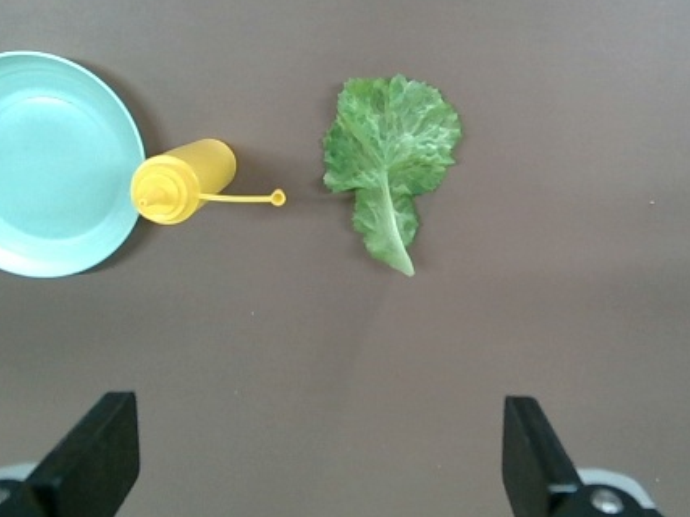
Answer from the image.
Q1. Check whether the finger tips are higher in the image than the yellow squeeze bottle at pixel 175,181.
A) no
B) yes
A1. A) no

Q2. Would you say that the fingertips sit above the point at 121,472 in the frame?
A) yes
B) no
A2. A) yes

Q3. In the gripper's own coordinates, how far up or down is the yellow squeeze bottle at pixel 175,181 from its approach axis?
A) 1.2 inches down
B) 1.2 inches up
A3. B) 1.2 inches up

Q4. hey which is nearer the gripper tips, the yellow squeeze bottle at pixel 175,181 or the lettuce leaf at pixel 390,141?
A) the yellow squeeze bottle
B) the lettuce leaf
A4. A) the yellow squeeze bottle

